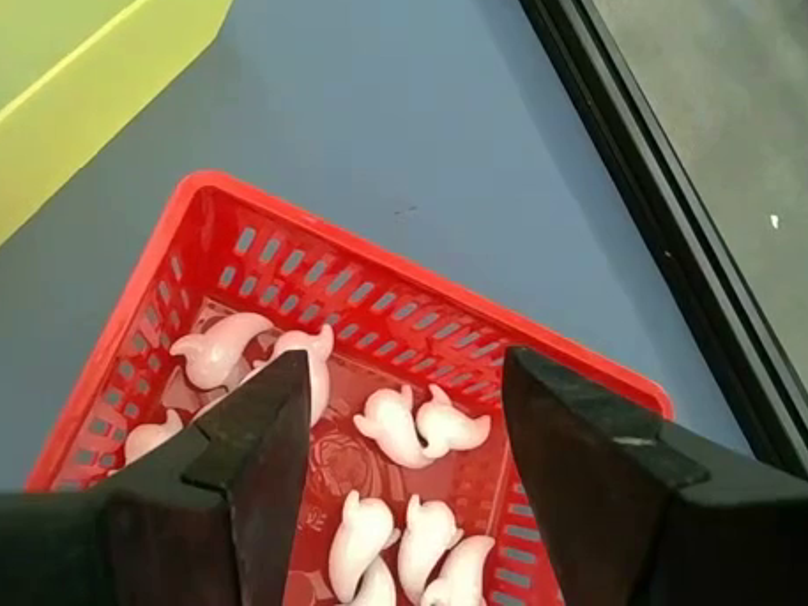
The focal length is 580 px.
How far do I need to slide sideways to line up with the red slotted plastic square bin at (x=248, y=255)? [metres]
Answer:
left by 0.039 m
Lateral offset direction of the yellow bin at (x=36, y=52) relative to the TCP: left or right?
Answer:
left
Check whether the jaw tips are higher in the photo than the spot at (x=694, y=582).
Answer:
yes
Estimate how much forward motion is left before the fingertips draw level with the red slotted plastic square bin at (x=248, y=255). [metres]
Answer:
about 0.058 m
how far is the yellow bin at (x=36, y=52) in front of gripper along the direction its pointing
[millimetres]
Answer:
about 106 mm
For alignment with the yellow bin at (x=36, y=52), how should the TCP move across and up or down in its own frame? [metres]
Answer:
left by 0.114 m and up by 0.062 m
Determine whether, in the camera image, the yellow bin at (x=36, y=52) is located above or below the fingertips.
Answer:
above
